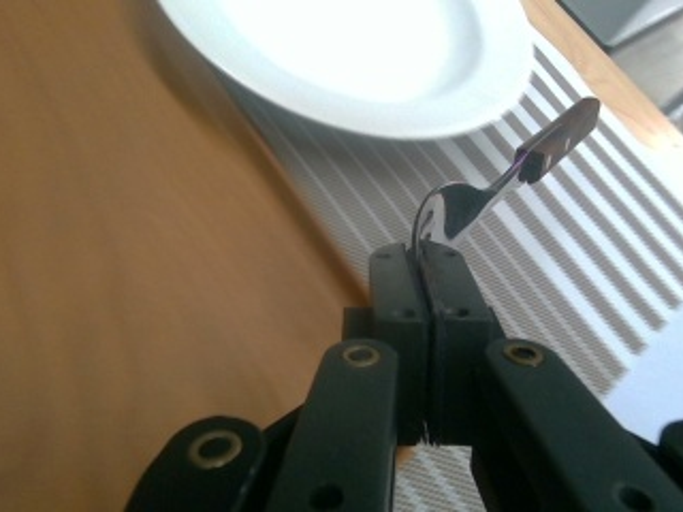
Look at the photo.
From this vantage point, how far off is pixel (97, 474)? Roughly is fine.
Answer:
Looking through the camera, pixel (97, 474) is about 15 cm away.
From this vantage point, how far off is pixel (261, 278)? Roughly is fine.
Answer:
Looking through the camera, pixel (261, 278) is about 19 cm away.
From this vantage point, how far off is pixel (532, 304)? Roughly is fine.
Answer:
Looking through the camera, pixel (532, 304) is about 22 cm away.
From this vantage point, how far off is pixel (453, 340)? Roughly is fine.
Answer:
Looking through the camera, pixel (453, 340) is about 8 cm away.
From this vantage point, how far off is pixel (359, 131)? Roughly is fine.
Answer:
Looking through the camera, pixel (359, 131) is about 20 cm away.
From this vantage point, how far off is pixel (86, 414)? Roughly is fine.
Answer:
Looking through the camera, pixel (86, 414) is about 15 cm away.
